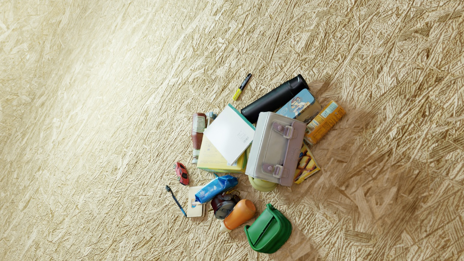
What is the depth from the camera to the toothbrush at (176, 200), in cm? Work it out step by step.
Edges: (165, 186), (186, 215)
True size across the line of sight ≈ 14.4 cm
Size in the image = √((186 − 165)² + (215 − 186)²) = 36 px
Focal length ≈ 330 px
Distance = focal length × true size ÷ size in the image = 330 × 14.4 ÷ 36 = 132.0 cm
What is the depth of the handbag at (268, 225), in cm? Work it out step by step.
Edges: (251, 247), (284, 215)
True size across the line of sight ≈ 14.0 cm
Size in the image = √((284 − 251)² + (247 − 215)²) = 46 px
Distance = focal length × true size ÷ size in the image = 330 × 14.0 ÷ 46 = 100.4 cm
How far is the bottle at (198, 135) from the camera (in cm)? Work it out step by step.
Edges: (200, 112), (196, 164)
True size across the line of sight ≈ 20.5 cm
Size in the image = √((200 − 196)² + (164 − 112)²) = 52 px
Distance = focal length × true size ÷ size in the image = 330 × 20.5 ÷ 52 = 130.1 cm
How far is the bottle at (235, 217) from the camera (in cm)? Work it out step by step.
Edges: (249, 199), (223, 232)
True size across the line of sight ≈ 13.7 cm
Size in the image = √((249 − 223)² + (232 − 199)²) = 42 px
Distance = focal length × true size ÷ size in the image = 330 × 13.7 ÷ 42 = 107.6 cm
